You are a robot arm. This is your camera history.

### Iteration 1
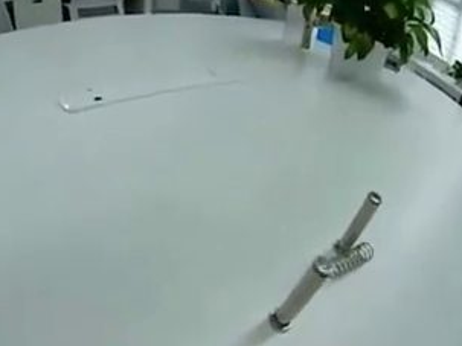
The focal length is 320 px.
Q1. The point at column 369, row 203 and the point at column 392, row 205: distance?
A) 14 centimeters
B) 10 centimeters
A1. A) 14 centimeters

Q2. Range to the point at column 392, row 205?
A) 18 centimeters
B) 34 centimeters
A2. B) 34 centimeters

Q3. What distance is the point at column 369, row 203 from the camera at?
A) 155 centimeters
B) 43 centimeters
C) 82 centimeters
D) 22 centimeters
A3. D) 22 centimeters


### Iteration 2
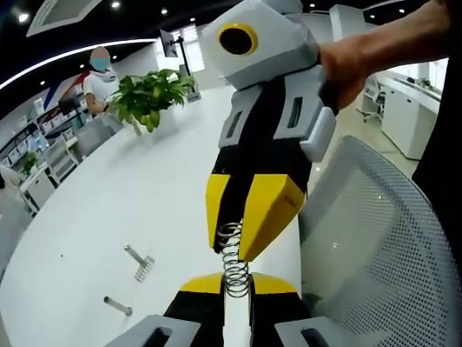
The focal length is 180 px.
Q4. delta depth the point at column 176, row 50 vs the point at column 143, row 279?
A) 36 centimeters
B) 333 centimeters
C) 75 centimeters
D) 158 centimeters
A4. D) 158 centimeters

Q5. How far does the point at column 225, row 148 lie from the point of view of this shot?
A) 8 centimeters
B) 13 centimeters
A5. B) 13 centimeters

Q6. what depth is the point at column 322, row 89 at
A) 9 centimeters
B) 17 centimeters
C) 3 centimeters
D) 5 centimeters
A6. A) 9 centimeters

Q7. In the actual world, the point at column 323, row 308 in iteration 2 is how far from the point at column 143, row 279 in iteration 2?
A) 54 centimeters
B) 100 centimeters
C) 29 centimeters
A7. C) 29 centimeters

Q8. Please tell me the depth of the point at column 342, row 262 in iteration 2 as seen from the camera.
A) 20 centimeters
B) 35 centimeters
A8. A) 20 centimeters


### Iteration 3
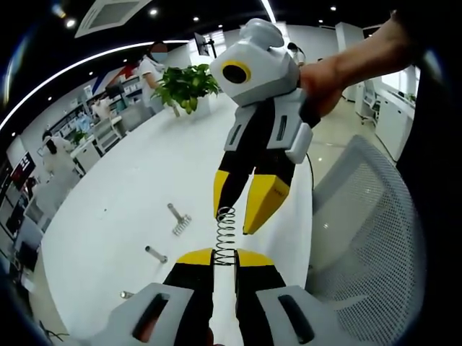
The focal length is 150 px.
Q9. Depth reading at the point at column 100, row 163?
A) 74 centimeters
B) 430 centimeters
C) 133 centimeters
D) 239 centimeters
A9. A) 74 centimeters


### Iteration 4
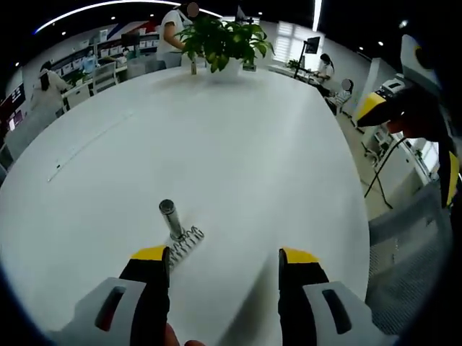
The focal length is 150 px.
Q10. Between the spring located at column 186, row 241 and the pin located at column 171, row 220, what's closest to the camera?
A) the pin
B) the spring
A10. A) the pin

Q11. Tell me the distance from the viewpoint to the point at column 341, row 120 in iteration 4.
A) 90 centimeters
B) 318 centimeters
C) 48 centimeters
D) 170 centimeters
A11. B) 318 centimeters

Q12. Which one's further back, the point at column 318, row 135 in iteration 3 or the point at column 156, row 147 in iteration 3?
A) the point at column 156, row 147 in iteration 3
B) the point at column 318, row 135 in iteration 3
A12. B) the point at column 318, row 135 in iteration 3


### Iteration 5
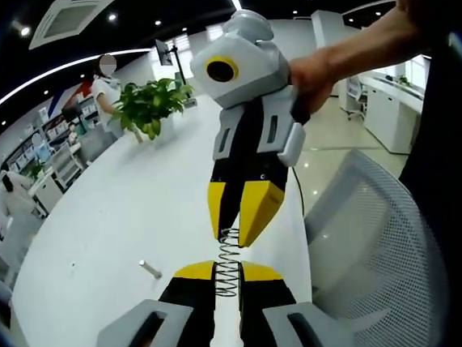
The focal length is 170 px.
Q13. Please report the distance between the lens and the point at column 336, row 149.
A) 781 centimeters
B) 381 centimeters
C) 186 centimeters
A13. C) 186 centimeters

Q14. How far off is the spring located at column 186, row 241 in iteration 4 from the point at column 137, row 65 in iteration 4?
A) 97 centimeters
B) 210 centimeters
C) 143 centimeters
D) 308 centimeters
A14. D) 308 centimeters

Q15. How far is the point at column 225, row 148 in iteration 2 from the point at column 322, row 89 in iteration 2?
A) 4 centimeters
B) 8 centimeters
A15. B) 8 centimeters

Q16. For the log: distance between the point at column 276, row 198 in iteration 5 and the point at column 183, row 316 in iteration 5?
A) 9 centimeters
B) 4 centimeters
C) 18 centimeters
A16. A) 9 centimeters

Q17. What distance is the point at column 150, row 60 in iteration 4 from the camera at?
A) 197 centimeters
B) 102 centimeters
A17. A) 197 centimeters

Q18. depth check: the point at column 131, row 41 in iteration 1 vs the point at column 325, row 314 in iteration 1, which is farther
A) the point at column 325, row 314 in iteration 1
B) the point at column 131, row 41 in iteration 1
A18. B) the point at column 131, row 41 in iteration 1

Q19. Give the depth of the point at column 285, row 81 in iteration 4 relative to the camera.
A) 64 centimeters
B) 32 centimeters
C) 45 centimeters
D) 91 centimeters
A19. D) 91 centimeters

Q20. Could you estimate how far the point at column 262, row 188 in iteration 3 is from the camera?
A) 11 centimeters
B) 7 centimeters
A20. A) 11 centimeters

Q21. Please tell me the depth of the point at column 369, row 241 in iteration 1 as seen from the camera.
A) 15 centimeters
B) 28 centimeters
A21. B) 28 centimeters

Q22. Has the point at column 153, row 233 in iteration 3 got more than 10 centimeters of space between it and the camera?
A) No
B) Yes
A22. B) Yes

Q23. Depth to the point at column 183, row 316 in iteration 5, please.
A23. 5 centimeters

